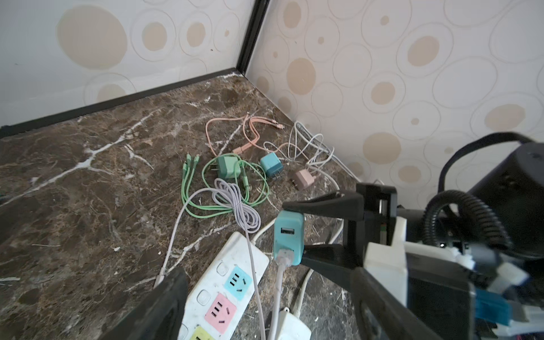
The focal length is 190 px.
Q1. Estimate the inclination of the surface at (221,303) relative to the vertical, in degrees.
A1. 85

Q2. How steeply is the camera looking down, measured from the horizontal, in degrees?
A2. 47

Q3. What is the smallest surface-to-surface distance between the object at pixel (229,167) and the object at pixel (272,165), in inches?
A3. 2.4

